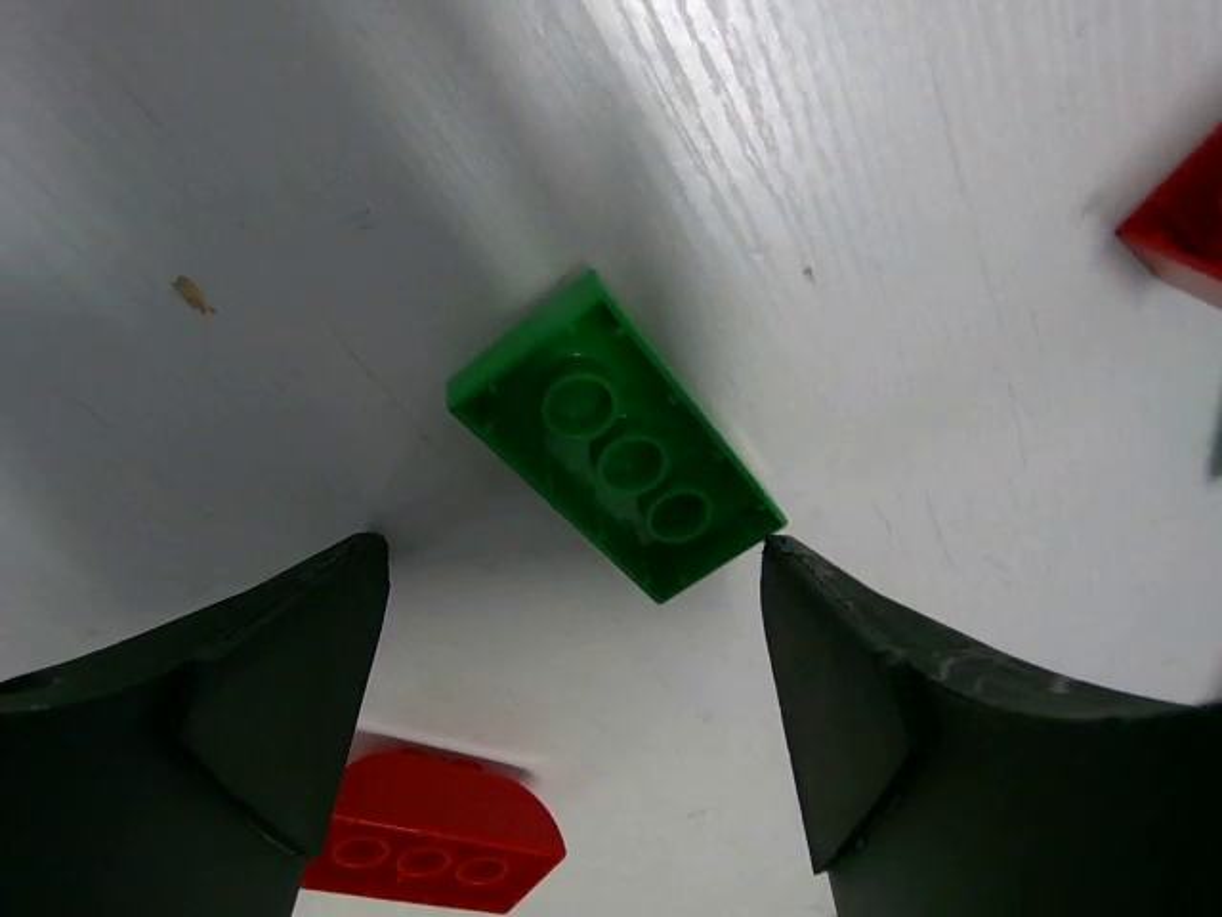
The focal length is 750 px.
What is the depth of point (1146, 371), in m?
0.158
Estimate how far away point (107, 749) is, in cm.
6.6
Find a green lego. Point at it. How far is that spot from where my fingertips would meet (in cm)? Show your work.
Where the fingertips would meet: pixel (569, 550), depth ≈ 14.9 cm
Green lego: pixel (569, 396), depth ≈ 12.8 cm
Forward = object depth − fingertip depth = 12.8 − 14.9 = -2.1 cm
Right of the fingertips ≈ 0.1 cm
Down from the fingertips ≈ -2.9 cm
Distance = √(forward² + right² + down²) = √((-2.1)² + 0.1² + (-2.9)²) = 3.6 cm
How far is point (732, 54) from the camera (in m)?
0.109
